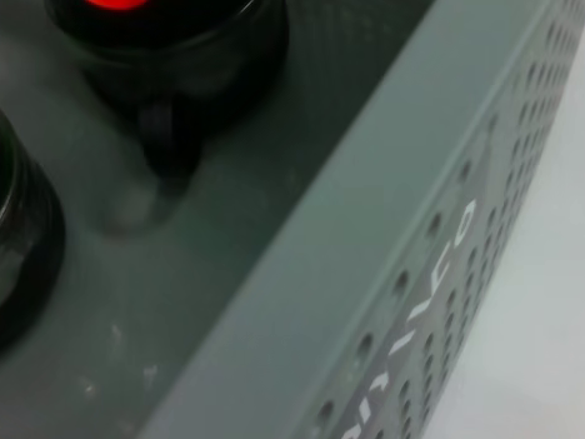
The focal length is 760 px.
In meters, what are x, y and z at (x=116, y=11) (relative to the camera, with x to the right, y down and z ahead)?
(-0.050, -0.059, 0.217)

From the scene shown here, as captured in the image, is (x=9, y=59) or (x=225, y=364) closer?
(x=225, y=364)

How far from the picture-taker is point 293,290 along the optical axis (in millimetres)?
64

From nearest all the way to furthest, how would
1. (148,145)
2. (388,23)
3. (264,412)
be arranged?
(264,412), (148,145), (388,23)

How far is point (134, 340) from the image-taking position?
9.14 inches

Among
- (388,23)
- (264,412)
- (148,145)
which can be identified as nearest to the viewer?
(264,412)

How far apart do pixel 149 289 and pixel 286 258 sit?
182 millimetres

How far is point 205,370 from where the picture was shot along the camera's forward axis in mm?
61

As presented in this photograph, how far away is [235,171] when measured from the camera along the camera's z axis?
0.856 ft

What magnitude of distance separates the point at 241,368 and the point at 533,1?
1.90 inches

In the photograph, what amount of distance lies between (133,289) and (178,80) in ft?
0.221

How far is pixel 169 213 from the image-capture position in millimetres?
255

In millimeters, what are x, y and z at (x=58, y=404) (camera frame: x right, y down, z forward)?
(-69, 54, 224)

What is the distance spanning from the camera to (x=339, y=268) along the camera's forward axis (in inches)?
2.56

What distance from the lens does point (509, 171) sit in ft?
0.519

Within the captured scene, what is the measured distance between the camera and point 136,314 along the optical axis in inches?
9.33

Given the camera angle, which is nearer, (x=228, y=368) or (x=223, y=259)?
(x=228, y=368)

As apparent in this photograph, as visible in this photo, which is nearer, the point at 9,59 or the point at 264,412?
the point at 264,412

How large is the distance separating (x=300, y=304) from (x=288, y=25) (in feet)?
0.745

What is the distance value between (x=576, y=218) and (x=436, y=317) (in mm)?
114

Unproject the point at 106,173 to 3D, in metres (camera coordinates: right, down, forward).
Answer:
(-0.065, -0.016, 0.267)

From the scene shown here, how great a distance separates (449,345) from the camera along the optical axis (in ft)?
0.569

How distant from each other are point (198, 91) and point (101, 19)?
0.128 ft
